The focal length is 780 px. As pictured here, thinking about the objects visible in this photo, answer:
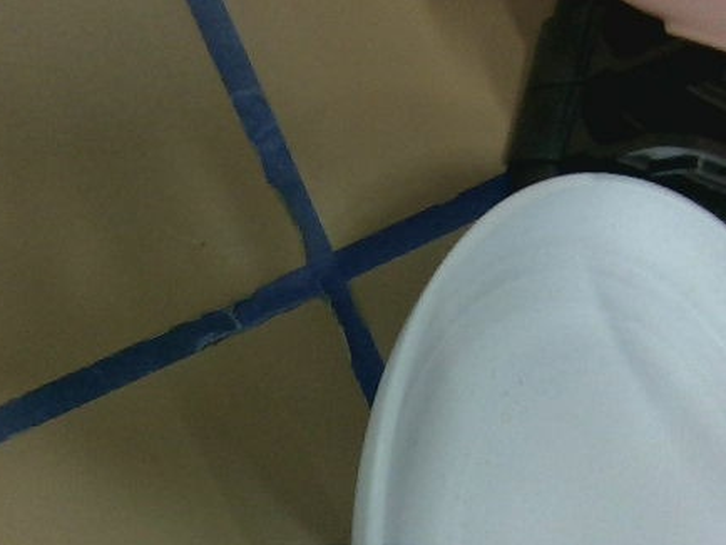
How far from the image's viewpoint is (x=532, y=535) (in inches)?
7.75

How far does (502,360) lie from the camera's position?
0.198 metres

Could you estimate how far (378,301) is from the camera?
9.55 inches

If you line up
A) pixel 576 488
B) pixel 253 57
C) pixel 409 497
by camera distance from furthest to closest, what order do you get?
pixel 253 57 → pixel 576 488 → pixel 409 497

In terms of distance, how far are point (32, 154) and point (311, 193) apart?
8.0 centimetres

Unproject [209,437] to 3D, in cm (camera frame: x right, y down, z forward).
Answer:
(-4.5, 4.9, 22.7)

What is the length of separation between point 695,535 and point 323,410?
11.1 cm

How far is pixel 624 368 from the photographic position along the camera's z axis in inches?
8.53

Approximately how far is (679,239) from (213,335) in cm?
13.2

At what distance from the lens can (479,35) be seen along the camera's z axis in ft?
0.808

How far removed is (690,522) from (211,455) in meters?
0.138

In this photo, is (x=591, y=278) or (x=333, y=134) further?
(x=333, y=134)

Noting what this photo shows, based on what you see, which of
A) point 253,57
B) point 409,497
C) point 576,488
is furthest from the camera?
point 253,57

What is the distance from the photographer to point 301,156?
23.4 centimetres

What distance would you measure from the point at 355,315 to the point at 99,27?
110mm

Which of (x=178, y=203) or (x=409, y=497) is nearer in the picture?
(x=409, y=497)

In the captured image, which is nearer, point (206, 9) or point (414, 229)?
point (206, 9)

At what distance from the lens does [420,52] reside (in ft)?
0.792

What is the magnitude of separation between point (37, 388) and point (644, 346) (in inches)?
6.68

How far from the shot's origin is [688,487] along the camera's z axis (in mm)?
223

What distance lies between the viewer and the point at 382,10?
23.7 centimetres

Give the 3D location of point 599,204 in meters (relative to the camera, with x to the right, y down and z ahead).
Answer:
(0.059, -0.017, 0.202)

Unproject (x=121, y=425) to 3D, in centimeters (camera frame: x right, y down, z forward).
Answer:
(-7.0, 4.4, 22.1)
